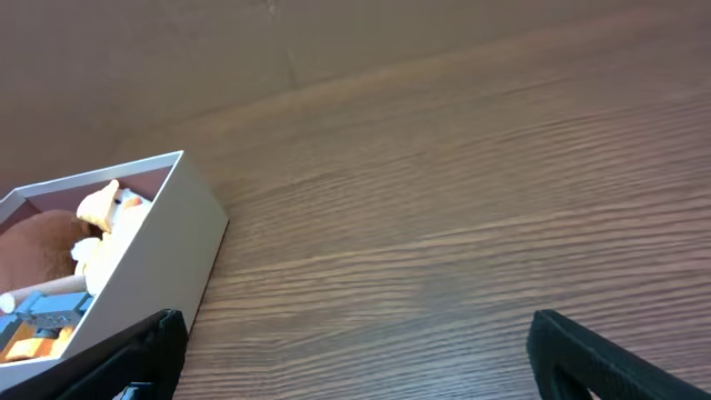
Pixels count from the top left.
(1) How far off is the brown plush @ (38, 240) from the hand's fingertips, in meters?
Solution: 0.336
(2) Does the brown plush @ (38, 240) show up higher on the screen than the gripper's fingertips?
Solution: yes
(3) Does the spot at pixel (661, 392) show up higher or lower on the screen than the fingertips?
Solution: lower
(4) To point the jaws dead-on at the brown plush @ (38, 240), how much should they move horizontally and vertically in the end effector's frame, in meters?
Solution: 0.266 left; 0.086 down
